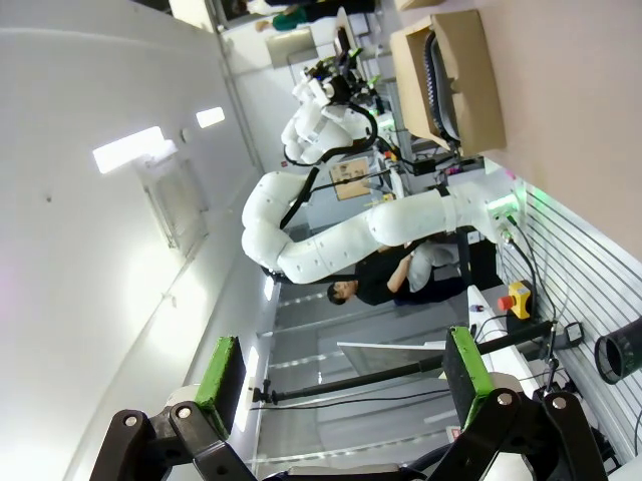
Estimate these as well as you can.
### distance from camera to the surface at (131,234) (cm)? Reply in plain English.
From the lens, the surface at (131,234) is about 229 centimeters away.

### Tell me the distance between the surface at (131,234) and the surface at (635,216). Report lengths in cm. Reply in plain English.
The surface at (131,234) and the surface at (635,216) are 259 centimeters apart.

### For this image, determine the depth of the surface at (122,171). Report lengths in cm. Reply in plain English.
The distance between the lens and the surface at (122,171) is 233 centimeters.

### What distance separates the surface at (399,155) from the camera (cm)? Reply in plain English.
The surface at (399,155) is at a depth of 234 centimeters.

### Which is the more faraway one, the surface at (109,383) or the surface at (635,216)? Reply in plain English.
Ranking the surface at (109,383) and the surface at (635,216) by depth, the farther comes out as the surface at (109,383).

### Let me know the depth of the surface at (218,52). Report lengths in cm. Reply in plain English.
Measured from the camera, the surface at (218,52) is 517 centimeters away.

